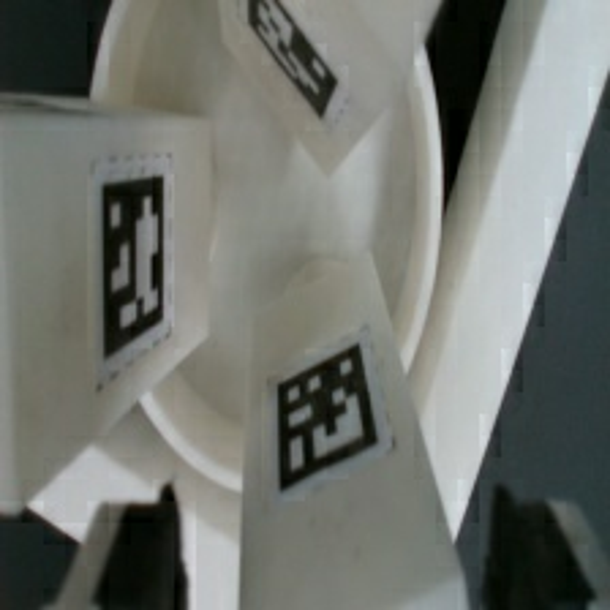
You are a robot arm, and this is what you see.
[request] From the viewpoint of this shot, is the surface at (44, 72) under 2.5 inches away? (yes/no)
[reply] no
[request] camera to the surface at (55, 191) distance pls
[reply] 73 millimetres
